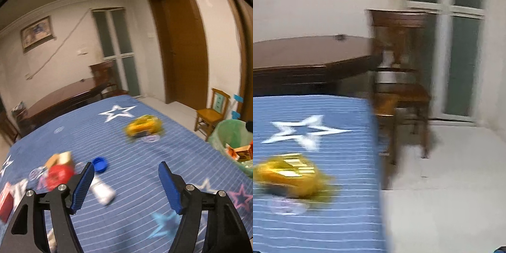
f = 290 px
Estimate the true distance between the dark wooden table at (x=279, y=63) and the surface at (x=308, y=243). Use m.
1.0m.
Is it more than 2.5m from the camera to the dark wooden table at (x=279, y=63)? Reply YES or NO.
NO.
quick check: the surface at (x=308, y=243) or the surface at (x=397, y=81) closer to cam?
The surface at (x=308, y=243).
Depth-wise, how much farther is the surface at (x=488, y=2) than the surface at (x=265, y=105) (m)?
1.5m.
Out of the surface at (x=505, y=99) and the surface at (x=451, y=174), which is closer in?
The surface at (x=451, y=174).
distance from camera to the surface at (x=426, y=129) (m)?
1.9m.
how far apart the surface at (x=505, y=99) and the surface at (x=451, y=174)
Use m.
0.9m.
